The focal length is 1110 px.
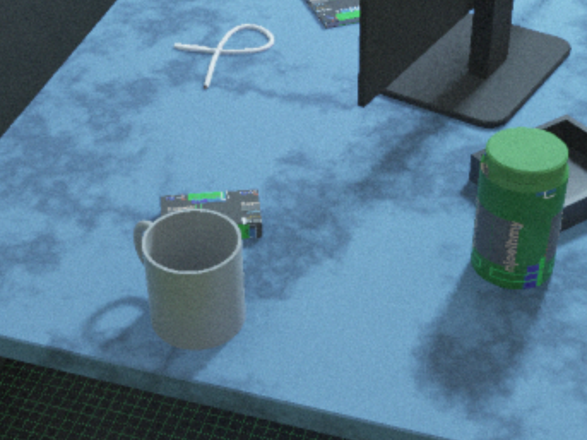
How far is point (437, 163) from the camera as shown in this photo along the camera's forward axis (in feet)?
4.030

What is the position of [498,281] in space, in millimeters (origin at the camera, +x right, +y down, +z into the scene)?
(189, 56, 1065)

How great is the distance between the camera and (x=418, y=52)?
120.9cm

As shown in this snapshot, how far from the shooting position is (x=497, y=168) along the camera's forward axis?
39.30 inches

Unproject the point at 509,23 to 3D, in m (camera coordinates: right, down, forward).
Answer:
(0.254, -0.233, 1.336)

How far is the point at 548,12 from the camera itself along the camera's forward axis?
4.853 feet

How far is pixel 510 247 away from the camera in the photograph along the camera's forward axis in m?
1.035

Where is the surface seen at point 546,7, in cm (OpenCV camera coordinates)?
(33.1, -28.0, 149.0)

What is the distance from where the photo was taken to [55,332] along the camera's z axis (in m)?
1.031

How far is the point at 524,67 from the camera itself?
135.8 cm

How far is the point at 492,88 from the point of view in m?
1.324

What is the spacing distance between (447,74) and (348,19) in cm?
18.3

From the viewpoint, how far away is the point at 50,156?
1.248 metres
